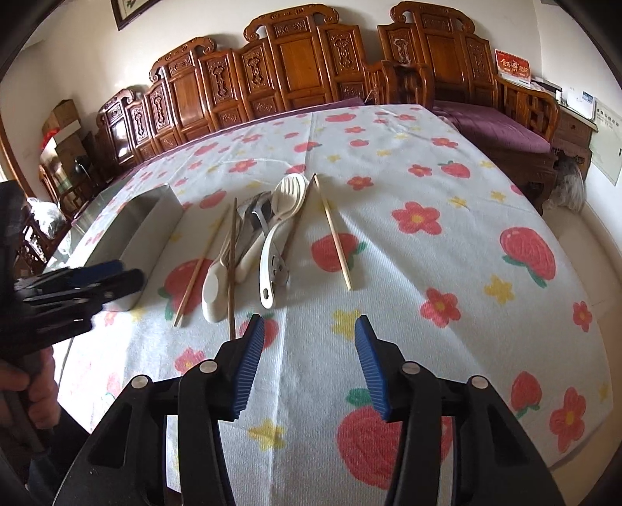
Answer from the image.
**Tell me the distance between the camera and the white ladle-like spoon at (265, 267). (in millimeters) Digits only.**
209

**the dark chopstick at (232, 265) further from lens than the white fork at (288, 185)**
No.

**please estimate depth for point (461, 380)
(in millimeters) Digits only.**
129

